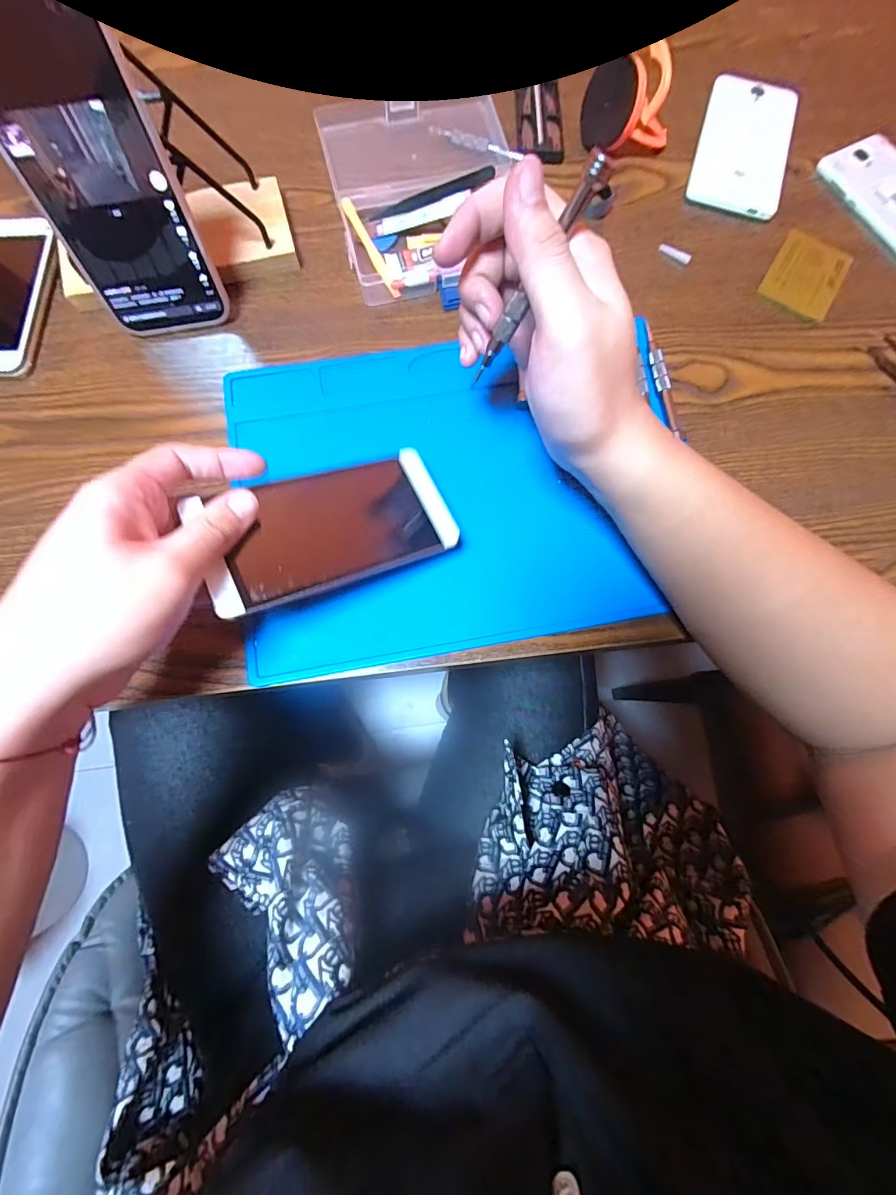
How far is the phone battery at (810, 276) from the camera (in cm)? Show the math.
Opposite edges: (823, 241), (787, 311)
Real span parallel to the image plane ~ 6.4 cm
Span in pixels = sqrt((823 - 787)**2 + (311 - 241)**2) = 79 px
Focal length ~ 450 px
Depth = focal length * real span / span in pixels = 450 * 6.4 / 79 = 36.5 cm
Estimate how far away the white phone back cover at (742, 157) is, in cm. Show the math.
Opposite edges: (762, 82), (730, 215)
Real span parallel to the image plane ~ 12.0 cm
Span in pixels = sqrt((762 - 730)**2 + (215 - 82)**2) = 137 px
Depth = focal length * real span / span in pixels = 450 * 12.0 / 137 = 39.4 cm
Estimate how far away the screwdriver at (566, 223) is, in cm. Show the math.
Opposite edges: (608, 155), (476, 381)
Real span parallel to the image plane ~ 12.0 cm
Span in pixels = sqrt((608 - 476)**2 + (381 - 155)**2) = 262 px
Depth = focal length * real span / span in pixels = 450 * 12.0 / 262 = 20.6 cm
